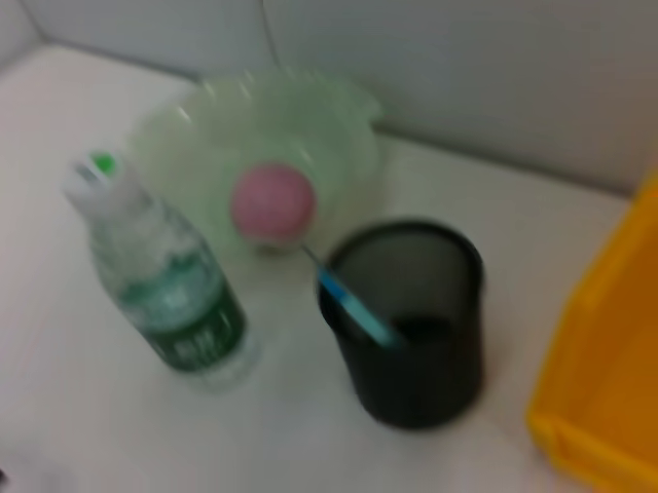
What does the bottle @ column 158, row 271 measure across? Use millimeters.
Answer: 56 millimeters
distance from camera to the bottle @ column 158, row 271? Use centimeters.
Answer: 31.6 centimeters
